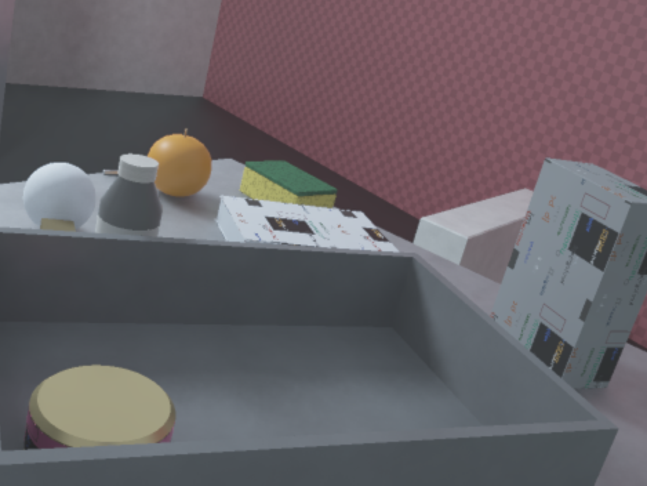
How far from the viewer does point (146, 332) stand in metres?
0.62

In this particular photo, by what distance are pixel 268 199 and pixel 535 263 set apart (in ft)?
1.16

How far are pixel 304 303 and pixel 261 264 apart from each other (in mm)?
59

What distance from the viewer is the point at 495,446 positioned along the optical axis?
0.48m

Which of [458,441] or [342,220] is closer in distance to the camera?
[458,441]

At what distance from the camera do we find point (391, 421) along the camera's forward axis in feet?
1.95

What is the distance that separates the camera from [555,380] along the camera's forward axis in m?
0.56

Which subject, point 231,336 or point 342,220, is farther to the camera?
point 342,220

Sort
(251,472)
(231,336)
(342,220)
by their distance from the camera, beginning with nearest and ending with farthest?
(251,472)
(231,336)
(342,220)

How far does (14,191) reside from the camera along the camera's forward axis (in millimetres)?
828

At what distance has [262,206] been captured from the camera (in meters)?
0.88

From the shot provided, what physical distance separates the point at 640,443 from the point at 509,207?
70.78 inches

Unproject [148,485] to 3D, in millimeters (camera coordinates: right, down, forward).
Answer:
(-84, 116, 384)

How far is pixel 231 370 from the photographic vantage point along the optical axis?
0.60m

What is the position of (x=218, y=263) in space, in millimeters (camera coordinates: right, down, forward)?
(-84, 16, 640)

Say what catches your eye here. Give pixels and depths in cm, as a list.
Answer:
- sponge (284,185): 94.6 cm
- can (98,410): 46.0 cm
- ball (60,193): 72.2 cm
- box (582,268): 69.5 cm

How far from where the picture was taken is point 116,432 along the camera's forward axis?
446mm

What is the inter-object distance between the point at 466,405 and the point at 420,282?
0.12m
